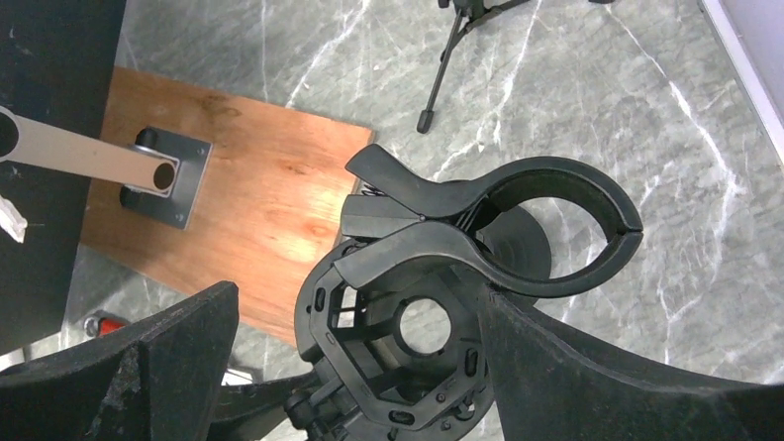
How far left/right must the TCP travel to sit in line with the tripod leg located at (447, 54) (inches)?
2.7 inches right
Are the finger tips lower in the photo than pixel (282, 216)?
yes
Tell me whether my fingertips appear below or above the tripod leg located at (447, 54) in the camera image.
below
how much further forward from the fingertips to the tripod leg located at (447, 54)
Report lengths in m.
0.273 metres
